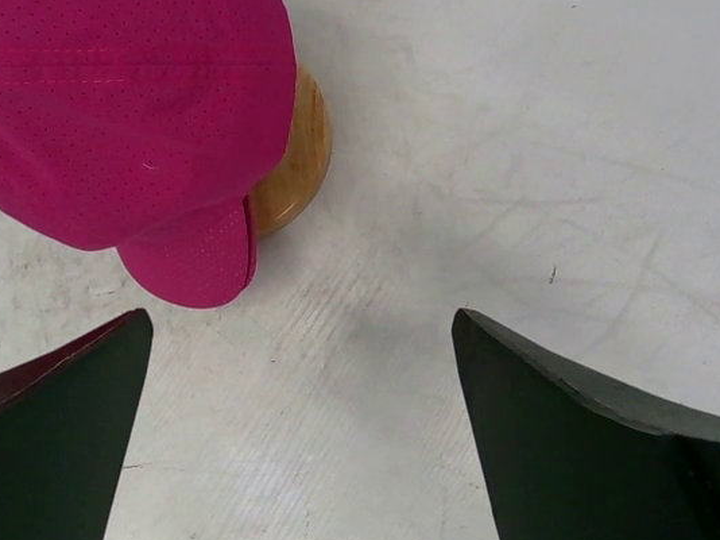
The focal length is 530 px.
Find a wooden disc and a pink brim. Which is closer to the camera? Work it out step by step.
Wooden disc: at (290, 188), depth ~ 37.0 cm
Pink brim: at (197, 262), depth ~ 30.9 cm
Compare the depths: 30.9 < 37.0
Closer to the camera: pink brim
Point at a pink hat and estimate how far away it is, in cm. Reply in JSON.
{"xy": [97, 81], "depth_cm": 17.9}
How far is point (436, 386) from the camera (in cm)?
35.7
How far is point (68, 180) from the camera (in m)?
0.195
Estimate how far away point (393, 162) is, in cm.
38.0
